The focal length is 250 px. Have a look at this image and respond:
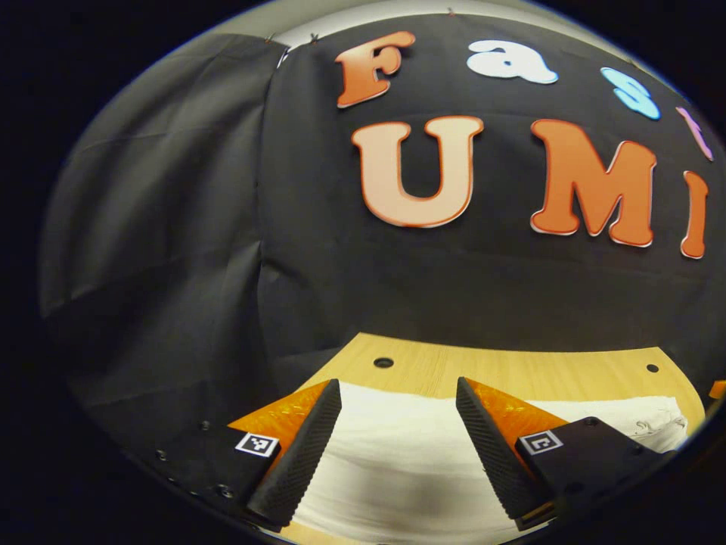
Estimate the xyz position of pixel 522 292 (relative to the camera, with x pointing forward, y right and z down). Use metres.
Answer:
(0.420, 0.329, 0.047)

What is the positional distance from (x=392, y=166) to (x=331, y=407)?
513mm

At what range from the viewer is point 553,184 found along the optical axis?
1.094 feet

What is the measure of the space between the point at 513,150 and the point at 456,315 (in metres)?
0.427

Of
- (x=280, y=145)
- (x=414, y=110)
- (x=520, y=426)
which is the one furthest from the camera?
(x=280, y=145)

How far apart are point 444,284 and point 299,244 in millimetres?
383

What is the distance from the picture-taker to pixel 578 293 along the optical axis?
1.186 ft

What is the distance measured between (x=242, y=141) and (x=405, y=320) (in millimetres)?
695

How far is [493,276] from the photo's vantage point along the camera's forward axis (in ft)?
1.459

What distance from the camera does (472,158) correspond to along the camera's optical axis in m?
0.398

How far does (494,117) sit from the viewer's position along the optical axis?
348 millimetres

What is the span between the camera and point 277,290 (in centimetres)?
62.4

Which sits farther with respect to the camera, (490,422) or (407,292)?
(407,292)

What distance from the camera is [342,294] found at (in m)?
0.636

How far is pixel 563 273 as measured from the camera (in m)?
0.370

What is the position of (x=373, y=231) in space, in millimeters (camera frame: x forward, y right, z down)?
(549, 24, -108)

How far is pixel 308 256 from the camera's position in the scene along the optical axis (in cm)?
63.2

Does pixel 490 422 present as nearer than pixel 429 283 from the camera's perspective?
Yes

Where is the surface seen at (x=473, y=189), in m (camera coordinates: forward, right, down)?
(0.416, 0.214, -0.189)

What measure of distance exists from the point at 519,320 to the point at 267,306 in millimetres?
614

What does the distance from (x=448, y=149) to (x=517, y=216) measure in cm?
21.1

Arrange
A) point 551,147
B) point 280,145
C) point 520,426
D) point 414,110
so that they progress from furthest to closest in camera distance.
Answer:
point 280,145 > point 414,110 > point 551,147 > point 520,426
